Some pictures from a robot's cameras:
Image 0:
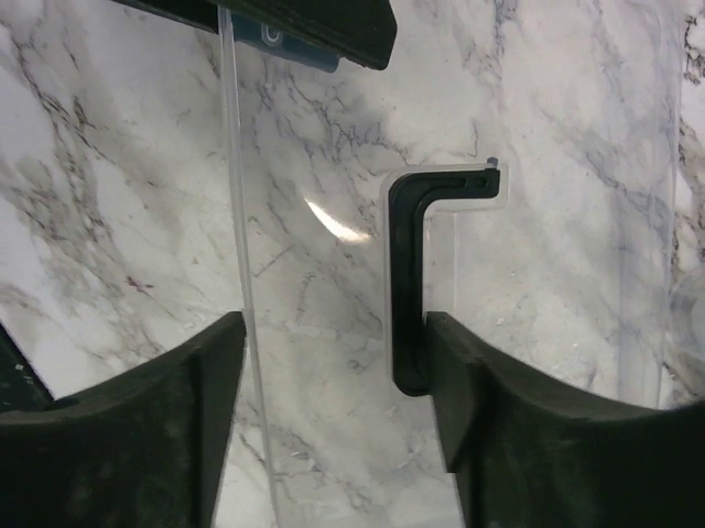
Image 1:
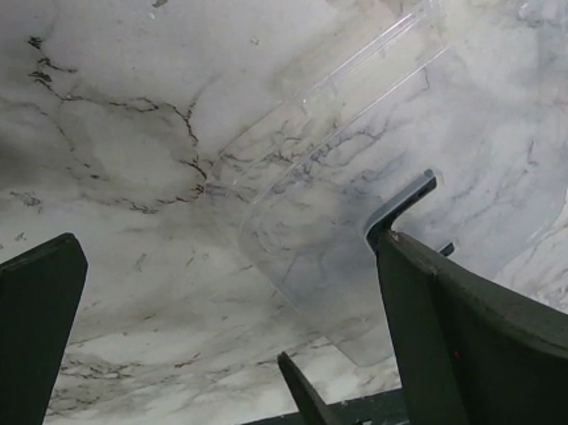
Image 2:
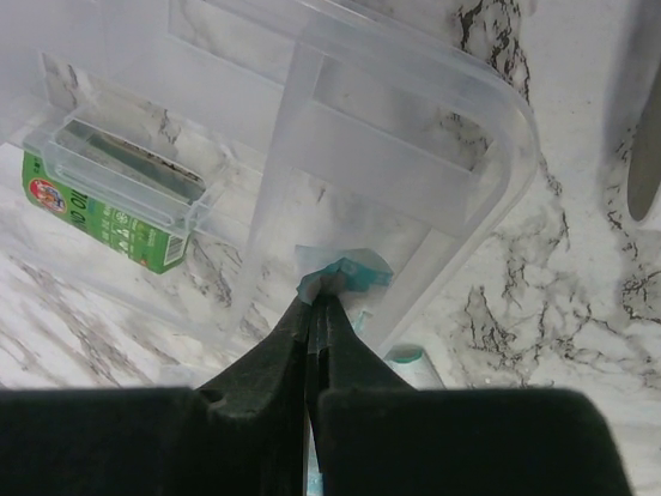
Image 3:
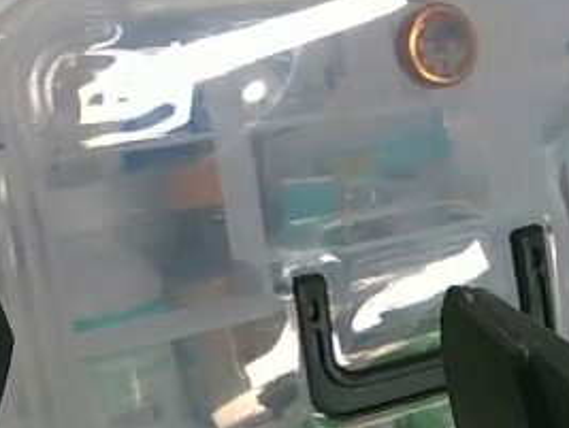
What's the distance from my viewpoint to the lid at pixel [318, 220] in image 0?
20.9 centimetres or so.
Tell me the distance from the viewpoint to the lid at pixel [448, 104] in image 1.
I'd estimate 24.0 centimetres.
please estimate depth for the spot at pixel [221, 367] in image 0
Around 12.0 centimetres.
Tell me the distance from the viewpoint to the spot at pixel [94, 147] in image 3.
Depth: 20.0 centimetres.
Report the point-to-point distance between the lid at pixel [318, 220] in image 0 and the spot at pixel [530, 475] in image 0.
The distance is about 16.0 centimetres.
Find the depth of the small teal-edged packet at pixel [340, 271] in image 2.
Close to 14.1 centimetres.
